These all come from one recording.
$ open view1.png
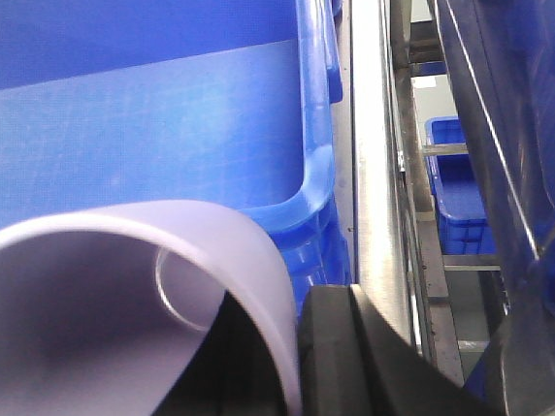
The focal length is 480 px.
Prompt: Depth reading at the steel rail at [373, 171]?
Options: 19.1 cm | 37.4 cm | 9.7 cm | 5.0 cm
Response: 37.4 cm

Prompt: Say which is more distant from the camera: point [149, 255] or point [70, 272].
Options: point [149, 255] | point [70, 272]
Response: point [149, 255]

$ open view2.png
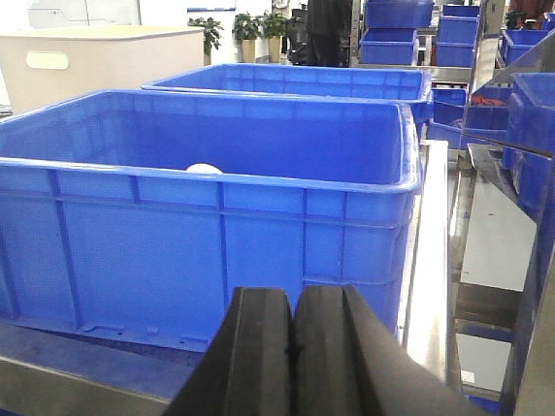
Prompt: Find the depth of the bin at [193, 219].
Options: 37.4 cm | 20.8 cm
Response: 37.4 cm

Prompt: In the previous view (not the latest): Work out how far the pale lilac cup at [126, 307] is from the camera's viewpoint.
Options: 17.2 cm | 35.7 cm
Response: 17.2 cm

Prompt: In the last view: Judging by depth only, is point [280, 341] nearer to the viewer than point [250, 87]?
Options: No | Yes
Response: Yes

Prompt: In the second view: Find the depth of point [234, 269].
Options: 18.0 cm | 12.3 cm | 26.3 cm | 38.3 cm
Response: 38.3 cm

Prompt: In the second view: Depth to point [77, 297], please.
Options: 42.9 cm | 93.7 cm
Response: 42.9 cm

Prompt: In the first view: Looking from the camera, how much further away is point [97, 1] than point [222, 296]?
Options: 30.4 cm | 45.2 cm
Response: 30.4 cm

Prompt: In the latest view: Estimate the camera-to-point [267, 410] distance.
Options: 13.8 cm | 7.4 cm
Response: 7.4 cm

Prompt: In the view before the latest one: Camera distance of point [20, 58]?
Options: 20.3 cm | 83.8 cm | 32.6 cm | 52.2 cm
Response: 52.2 cm

